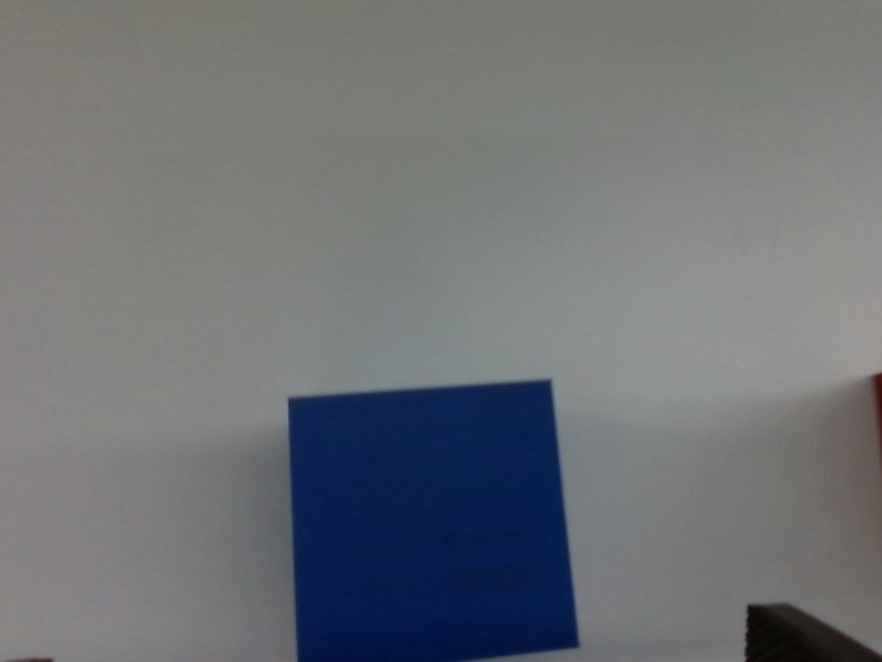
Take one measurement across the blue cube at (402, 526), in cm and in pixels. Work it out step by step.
Actual size ≈ 4.8 cm
Endpoints: (293, 534), (564, 516)
Apparent size = √((564 - 293)² + (534 - 516)²) = 272 px
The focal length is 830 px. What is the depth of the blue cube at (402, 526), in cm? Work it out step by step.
Depth = focal length · actual size / apparent size = 830 · 4.8 / 272 = 14.6 cm
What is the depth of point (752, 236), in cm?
21.3
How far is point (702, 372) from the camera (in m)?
0.21
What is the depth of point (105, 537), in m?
0.20
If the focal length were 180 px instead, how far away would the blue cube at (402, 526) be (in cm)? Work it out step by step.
Depth = focal length · actual size / apparent size = 180 · 4.8 / 272 = 3.2 cm
